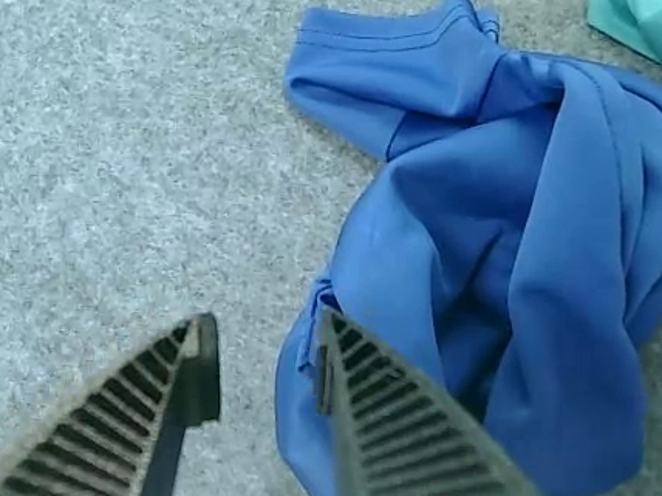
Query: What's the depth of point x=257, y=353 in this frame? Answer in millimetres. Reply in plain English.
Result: The distance from the camera to point x=257, y=353 is 288 millimeters.
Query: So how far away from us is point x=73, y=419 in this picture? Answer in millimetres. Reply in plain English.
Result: The photo places point x=73, y=419 at a depth of 98 millimeters.
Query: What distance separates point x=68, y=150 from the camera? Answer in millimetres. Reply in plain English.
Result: Point x=68, y=150 appears at a camera distance of 310 millimeters.
